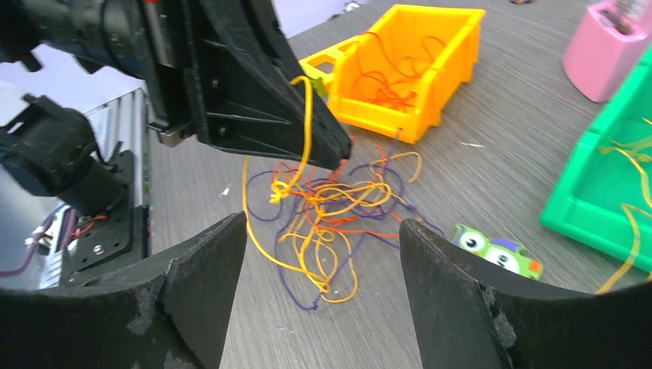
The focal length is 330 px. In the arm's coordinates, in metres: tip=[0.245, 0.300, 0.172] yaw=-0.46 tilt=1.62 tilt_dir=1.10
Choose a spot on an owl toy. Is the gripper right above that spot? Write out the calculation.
Owl toy: at (501, 251)
Spot straight below the gripper: (370, 337)
Gap right in the picture ≈ 0.112 m
Gap up in the picture ≈ 0.050 m
Picture right, in the arm's axes = (cos(yaw), sin(yaw)) = (cos(-0.46), sin(-0.46)) = (0.896, -0.444)
Picture up, in the arm's axes = (-sin(yaw), cos(yaw)) = (0.444, 0.896)
Move = gap right × picture right + gap up × picture up = 0.112 × (0.896, -0.444) + 0.050 × (0.444, 0.896) = (0.123, -0.005) m
New position = tip + move = (0.245, 0.300) + (0.123, -0.005) = (0.368, 0.295) m
Distance to move = √(0.123² + (-0.005)²) = 0.123 m
Lined up (within 0.02 m)? 0.123 ≥ 0.02, so no
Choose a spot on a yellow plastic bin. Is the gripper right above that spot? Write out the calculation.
Yellow plastic bin: at (404, 64)
Spot straight below the gripper: (370, 337)
Gap right in the picture ≈ 0.080 m
Gap up in the picture ≈ 0.361 m
Picture right, in the arm's axes = (cos(yaw), sin(yaw)) = (cos(-0.46), sin(-0.46)) = (0.896, -0.444)
Picture up, in the arm's axes = (-sin(yaw), cos(yaw)) = (0.444, 0.896)
Move = gap right × picture right + gap up × picture up = 0.080 × (0.896, -0.444) + 0.361 × (0.444, 0.896) = (0.232, 0.288) m
New position = tip + move = (0.245, 0.300) + (0.232, 0.288) = (0.477, 0.588) m
Distance to move = √(0.232² + 0.288²) = 0.370 m
Lined up (within 0.02 m)? 0.370 ≥ 0.02, so no
